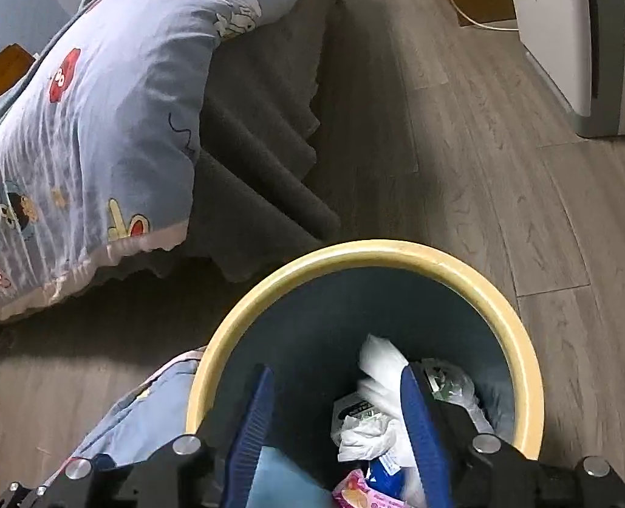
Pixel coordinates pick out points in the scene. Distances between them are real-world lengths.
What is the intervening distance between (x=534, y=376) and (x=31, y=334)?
1.484m

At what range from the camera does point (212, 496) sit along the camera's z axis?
2.60 inches

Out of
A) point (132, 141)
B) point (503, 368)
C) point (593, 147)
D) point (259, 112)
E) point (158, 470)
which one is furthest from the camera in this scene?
point (593, 147)

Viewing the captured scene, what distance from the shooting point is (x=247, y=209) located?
0.455 meters

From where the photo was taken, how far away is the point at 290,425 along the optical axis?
362 mm

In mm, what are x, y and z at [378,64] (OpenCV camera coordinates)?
(185, -567, 999)

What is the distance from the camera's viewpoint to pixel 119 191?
0.288 m

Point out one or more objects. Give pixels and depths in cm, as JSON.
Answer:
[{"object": "blue-and-white packet", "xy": [390, 466], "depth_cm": 32.2}, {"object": "pink wrapper", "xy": [372, 503], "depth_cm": 30.9}]

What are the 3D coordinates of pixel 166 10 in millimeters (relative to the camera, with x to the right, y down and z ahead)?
(-148, -246, 295)

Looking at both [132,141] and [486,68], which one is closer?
[132,141]

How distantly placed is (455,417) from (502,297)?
0.495 feet

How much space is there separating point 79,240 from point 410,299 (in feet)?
1.431

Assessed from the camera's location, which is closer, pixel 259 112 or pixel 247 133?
pixel 247 133

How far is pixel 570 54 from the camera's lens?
0.471 meters

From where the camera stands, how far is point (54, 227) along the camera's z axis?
494mm

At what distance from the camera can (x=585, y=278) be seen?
1.408ft

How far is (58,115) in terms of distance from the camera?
14.23 inches

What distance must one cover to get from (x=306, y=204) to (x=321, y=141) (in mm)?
423
